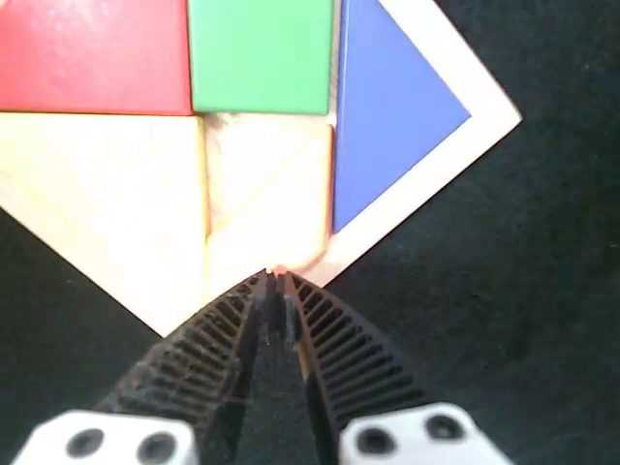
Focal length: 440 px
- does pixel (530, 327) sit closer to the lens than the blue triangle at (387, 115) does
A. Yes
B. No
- B
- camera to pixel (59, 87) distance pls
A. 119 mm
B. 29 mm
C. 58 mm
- A
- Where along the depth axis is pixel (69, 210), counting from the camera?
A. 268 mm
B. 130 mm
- B
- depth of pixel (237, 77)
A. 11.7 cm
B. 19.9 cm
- A
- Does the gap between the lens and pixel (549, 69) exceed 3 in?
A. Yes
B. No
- A
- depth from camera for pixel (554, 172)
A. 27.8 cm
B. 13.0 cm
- B
